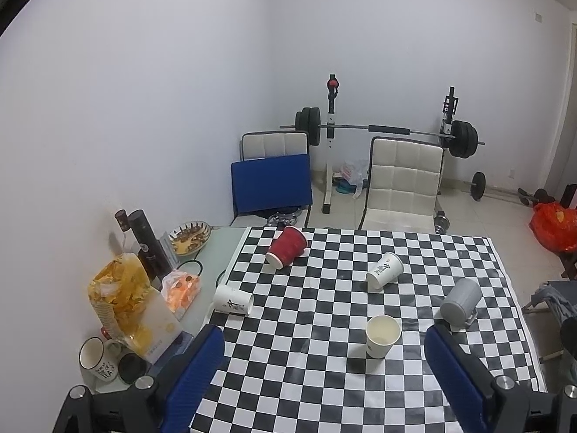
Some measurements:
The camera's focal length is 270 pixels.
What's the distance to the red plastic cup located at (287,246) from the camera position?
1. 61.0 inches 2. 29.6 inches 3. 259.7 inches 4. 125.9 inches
2
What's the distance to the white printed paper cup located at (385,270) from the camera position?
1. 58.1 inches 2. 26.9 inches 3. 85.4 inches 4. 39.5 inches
2
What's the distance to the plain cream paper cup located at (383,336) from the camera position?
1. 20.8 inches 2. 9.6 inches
1
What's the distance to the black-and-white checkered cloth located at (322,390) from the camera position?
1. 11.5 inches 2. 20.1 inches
2
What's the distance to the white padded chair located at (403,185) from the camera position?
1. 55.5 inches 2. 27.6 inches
1
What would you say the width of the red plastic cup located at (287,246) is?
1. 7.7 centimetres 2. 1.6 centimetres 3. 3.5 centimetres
1
